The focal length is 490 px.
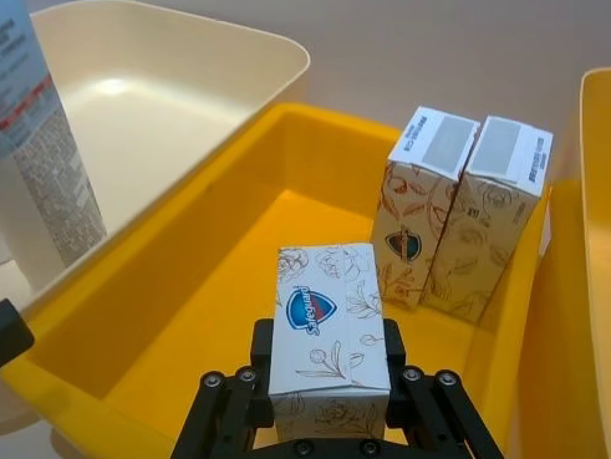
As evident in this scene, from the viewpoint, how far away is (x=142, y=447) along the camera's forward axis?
0.158m

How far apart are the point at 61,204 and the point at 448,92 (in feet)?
0.986

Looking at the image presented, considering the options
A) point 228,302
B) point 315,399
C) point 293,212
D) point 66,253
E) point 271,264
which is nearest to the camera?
point 315,399

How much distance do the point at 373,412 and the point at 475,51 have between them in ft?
1.021

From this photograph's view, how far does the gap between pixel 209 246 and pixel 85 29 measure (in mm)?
294

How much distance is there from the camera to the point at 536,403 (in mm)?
180

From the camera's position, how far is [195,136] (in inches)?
16.94

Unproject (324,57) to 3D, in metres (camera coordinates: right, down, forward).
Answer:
(0.016, -0.146, 0.420)

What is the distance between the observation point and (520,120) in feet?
1.275

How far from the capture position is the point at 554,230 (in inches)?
8.93

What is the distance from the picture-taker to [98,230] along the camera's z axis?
269mm

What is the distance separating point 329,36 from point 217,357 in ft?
0.911

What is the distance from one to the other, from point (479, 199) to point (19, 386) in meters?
0.207

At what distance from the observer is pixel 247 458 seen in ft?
0.389

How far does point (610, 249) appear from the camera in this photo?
13.59 inches

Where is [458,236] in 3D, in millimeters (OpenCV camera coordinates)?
(78, 4, 252)

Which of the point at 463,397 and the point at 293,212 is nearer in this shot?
the point at 463,397

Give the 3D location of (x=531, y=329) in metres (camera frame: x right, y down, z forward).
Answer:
(0.099, 0.044, 0.214)

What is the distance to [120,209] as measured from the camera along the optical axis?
0.354m

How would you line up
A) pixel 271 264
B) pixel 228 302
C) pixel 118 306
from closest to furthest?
pixel 118 306
pixel 228 302
pixel 271 264

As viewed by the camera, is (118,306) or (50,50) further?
(50,50)

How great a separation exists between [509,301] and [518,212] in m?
0.043

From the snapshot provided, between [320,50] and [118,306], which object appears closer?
[118,306]
